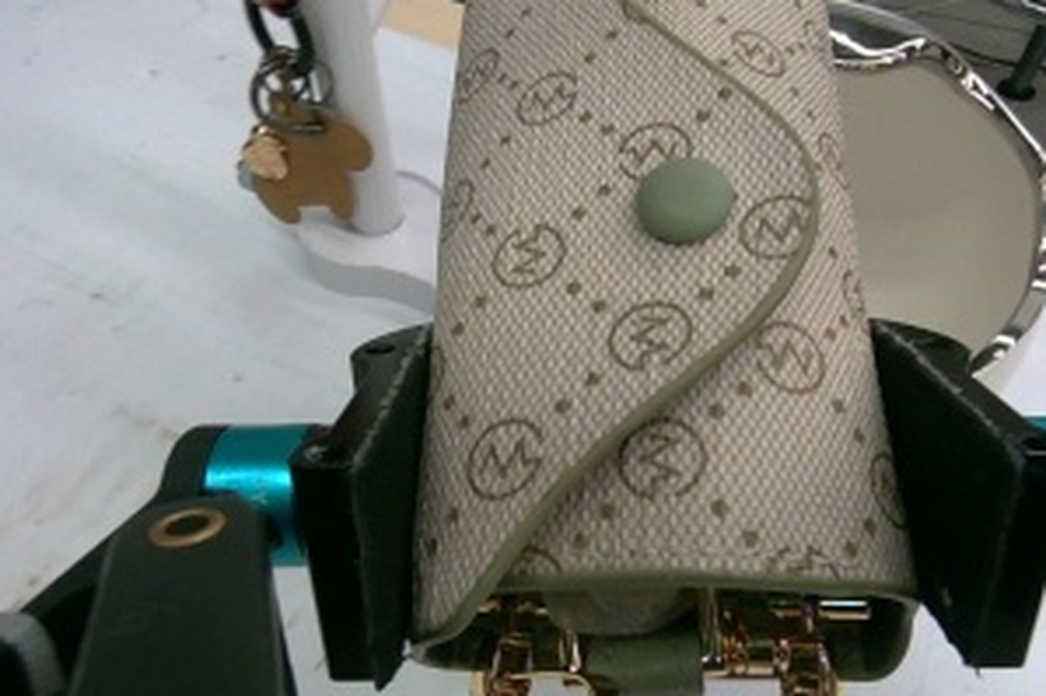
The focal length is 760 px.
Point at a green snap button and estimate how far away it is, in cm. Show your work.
Pixel: (683, 197)
Endpoints: (634, 201), (732, 201)
Span in pixels = 732 - 634 = 98 px
True span ≈ 1.2 cm
Distance from the camera = focal length · true span / span in pixels = 760 · 1.2 / 98 = 9.3 cm
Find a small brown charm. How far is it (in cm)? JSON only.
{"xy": [309, 166], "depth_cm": 25.4}
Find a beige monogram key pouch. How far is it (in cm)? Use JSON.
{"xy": [645, 330], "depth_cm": 8.9}
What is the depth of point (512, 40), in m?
0.111
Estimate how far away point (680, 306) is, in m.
0.089
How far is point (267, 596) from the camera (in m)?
0.064
